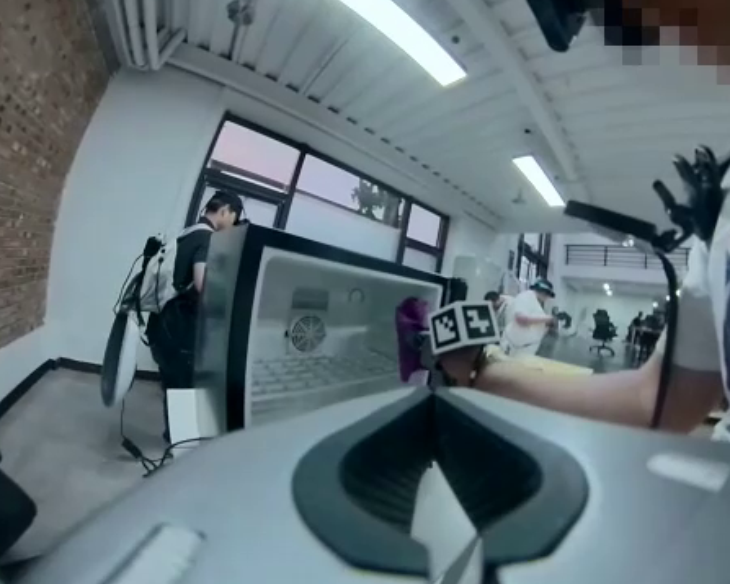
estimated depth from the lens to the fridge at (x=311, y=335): 0.50 metres.
